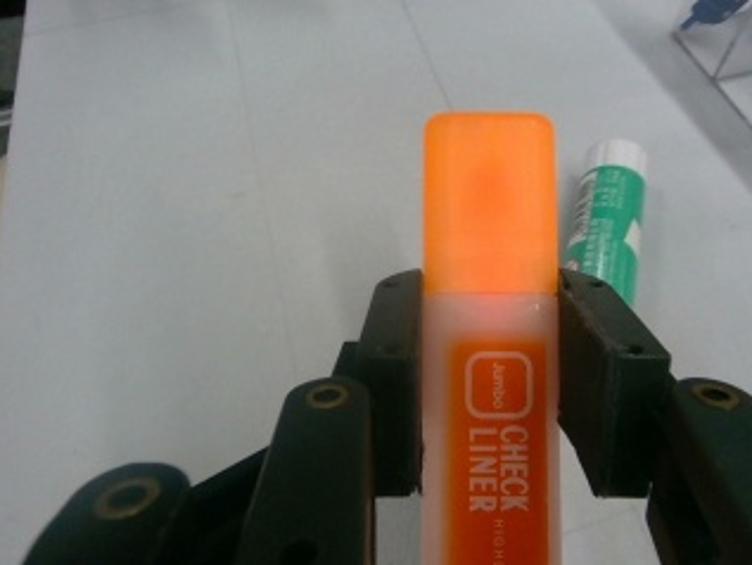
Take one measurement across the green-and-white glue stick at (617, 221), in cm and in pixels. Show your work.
Actual size ≈ 2.1 cm
Edge pixels: (578, 217), (639, 224)
Size in pixels = √((639 − 578)² + (224 − 217)²) = 61 px
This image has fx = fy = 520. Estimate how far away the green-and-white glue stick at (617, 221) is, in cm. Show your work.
Distance = focal length × actual size / size in pixels = 520 × 2.1 / 61 = 17.9 cm
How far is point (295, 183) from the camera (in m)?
0.220
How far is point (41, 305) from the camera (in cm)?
19.3
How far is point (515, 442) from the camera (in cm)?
7.9
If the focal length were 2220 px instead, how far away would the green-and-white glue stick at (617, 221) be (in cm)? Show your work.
Distance = focal length × actual size / size in pixels = 2220 × 2.1 / 61 = 76.4 cm
